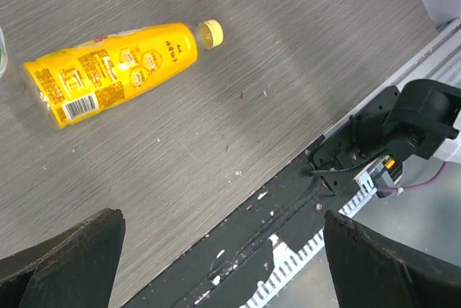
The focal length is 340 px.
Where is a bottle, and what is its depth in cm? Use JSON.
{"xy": [79, 81], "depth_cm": 31.9}
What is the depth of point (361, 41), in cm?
52.8
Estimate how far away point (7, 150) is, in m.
0.354
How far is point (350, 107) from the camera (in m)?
0.519
